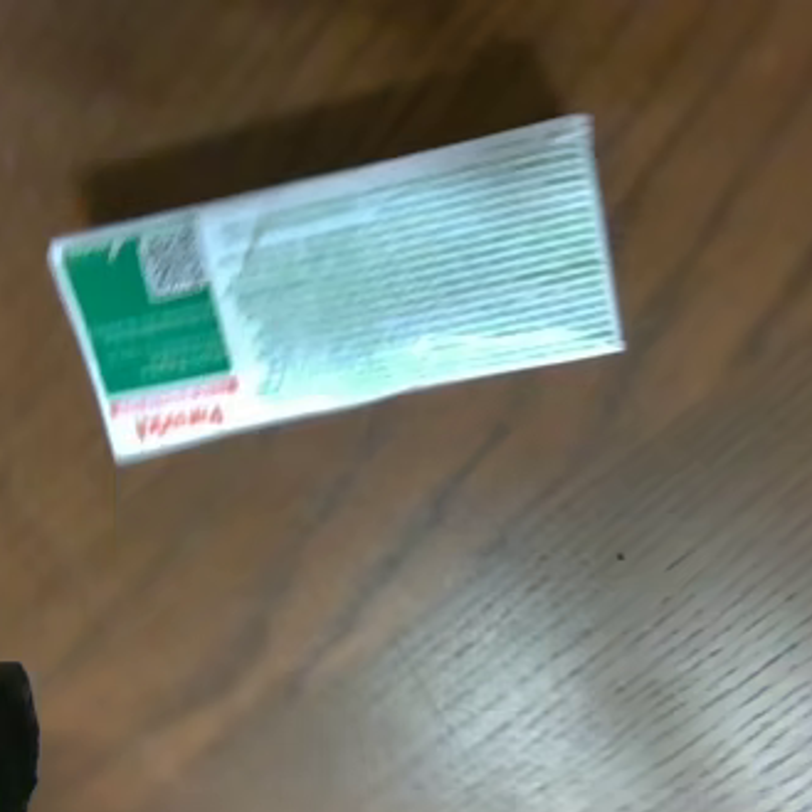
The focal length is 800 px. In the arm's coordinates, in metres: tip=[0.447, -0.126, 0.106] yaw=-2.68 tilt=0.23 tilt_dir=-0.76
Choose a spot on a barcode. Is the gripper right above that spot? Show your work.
Barcode: at (171, 248)
Going straight down, the gripper lands at: (466, 481)
Error right in the picture ≈ -0.063 m
Error up in the picture ≈ 0.057 m
Picture right, in the arm's axes = (cos(yaw), sin(yaw)) = (cos(-2.68), sin(-2.68)) = (-0.895, -0.445)
Picture up, in the arm's axes = (-sin(yaw), cos(yaw)) = (0.445, -0.895)
Move = error right × picture right + error up × picture up = -0.063 × (-0.895, -0.445) + 0.057 × (0.445, -0.895) = (0.082, -0.023) m
Target = tip + move = (0.447, -0.126) + (0.082, -0.023) = (0.529, -0.149) m
Length of the move = √(0.082² + (-0.023)²) = 0.085 m
Lined up (within 0.02 m)? 0.085 ≥ 0.02, so no
